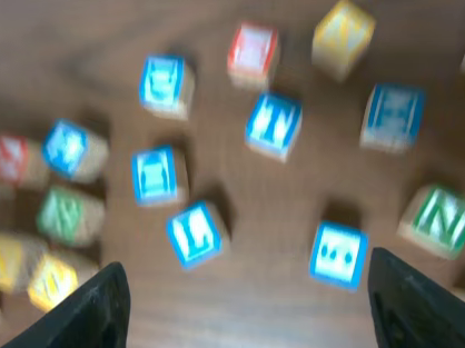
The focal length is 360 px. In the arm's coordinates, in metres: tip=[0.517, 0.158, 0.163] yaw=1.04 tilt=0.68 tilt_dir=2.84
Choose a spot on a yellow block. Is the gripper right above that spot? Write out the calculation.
Yellow block: at (55, 280)
Going straight down, the gripper lands at: (281, 259)
Error right in the image ≈ -0.153 m
Error up in the image ≈ -0.016 m
Image right, in the arm's axes = (cos(yaw), sin(yaw)) = (cos(1.04), sin(1.04)) = (0.506, 0.862)
Image up, in the arm's axes = (-sin(yaw), cos(yaw)) = (-0.862, 0.506)
Move = error right · image right + error up · image up = -0.153 · (0.506, 0.862) + (-0.016) · (-0.862, 0.506) = (-0.064, -0.140) m
New position = tip + move = (0.517, 0.158) + (-0.064, -0.140) = (0.453, 0.018) m
Distance to move = √((-0.064)² + (-0.140)²) = 0.154 m
Lined up (within 0.02 m)? 0.154 ≥ 0.02, so no
